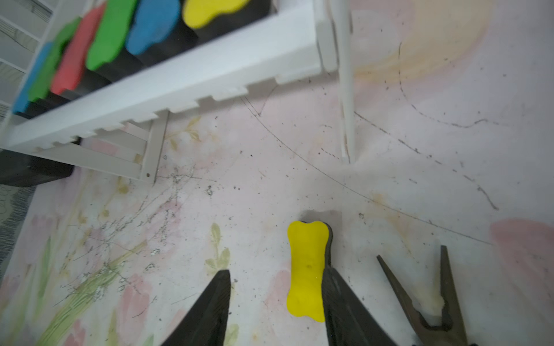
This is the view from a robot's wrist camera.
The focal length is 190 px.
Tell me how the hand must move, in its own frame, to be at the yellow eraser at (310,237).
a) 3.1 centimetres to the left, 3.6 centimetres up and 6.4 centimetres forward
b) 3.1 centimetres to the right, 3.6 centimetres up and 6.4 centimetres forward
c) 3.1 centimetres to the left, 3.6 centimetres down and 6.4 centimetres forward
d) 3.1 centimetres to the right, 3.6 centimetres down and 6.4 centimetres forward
d)
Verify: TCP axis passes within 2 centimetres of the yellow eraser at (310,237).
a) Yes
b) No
b)
